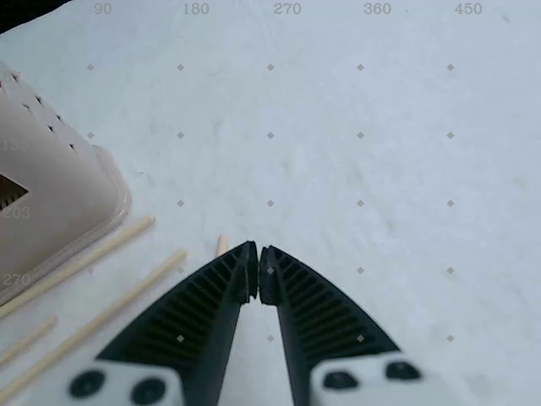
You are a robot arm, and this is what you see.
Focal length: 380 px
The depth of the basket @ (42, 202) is 8.0 inches.
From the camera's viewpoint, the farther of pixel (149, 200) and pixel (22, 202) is pixel (149, 200).
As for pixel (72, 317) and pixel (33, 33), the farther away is pixel (33, 33).
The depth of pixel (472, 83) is 9.4 inches.
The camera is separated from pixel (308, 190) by 9.1 inches.
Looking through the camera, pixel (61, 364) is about 8.5 inches away.
